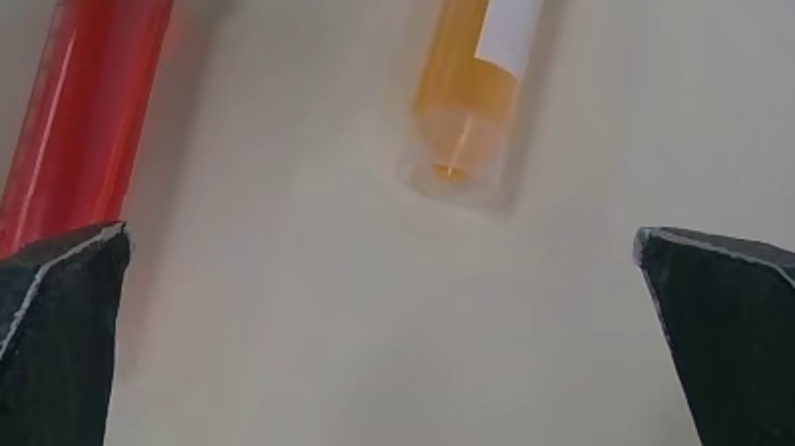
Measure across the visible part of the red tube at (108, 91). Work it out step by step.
Physical span ≈ 2.8 cm
Endpoints: (36, 73), (148, 102)
Span in the image = sqrt((148 - 36)^2 + (102 - 73)^2) = 116 px
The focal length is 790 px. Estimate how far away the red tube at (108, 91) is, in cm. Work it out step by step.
Depth = focal length * physical span / span in the image = 790 * 2.8 / 116 = 19.1 cm
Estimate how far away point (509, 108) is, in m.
0.23
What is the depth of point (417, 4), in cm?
25.2
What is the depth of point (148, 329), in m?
0.20
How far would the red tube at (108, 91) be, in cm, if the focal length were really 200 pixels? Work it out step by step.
Depth = focal length * physical span / span in the image = 200 * 2.8 / 116 = 4.8 cm
